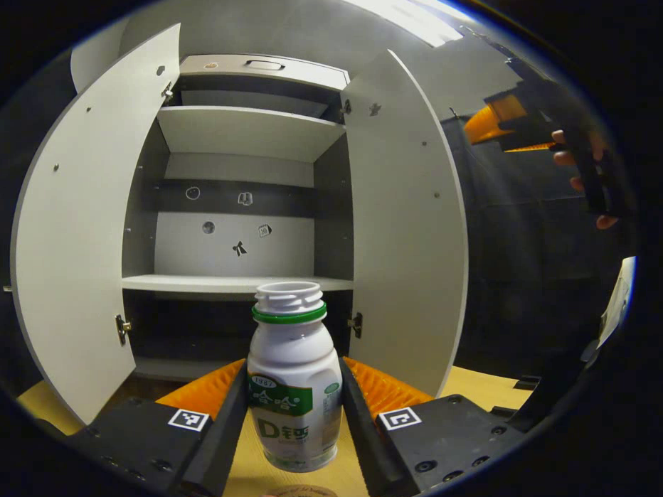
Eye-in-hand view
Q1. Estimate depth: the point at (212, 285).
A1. Around 341 mm.

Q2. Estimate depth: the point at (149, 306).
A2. Around 415 mm.

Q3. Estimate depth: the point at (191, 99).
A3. Around 467 mm.

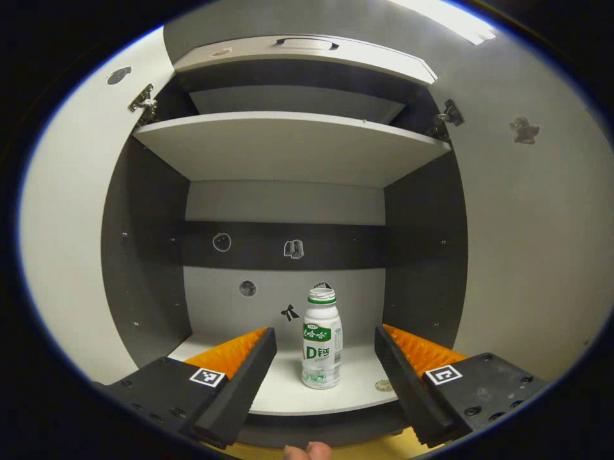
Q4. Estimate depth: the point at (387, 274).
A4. Around 462 mm.

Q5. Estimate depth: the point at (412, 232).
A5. Around 368 mm.

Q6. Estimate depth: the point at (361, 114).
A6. Around 403 mm.

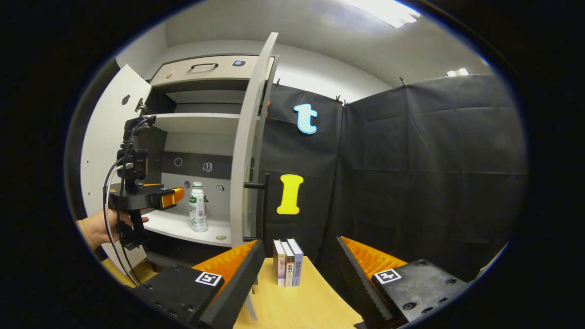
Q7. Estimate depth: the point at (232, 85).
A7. Around 492 mm.

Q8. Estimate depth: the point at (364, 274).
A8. Around 66 mm.

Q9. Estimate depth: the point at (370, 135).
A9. Around 982 mm.

